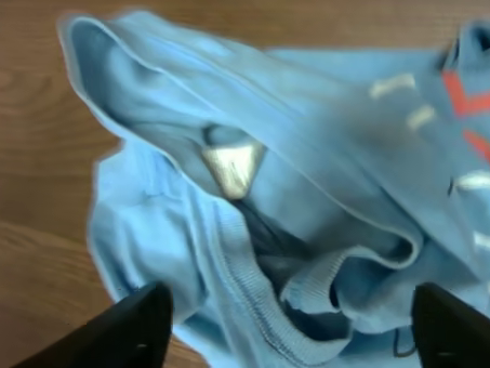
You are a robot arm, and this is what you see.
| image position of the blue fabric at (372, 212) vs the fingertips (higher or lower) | higher |
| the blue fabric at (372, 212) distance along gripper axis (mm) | 57 |
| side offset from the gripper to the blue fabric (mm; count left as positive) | -34 |
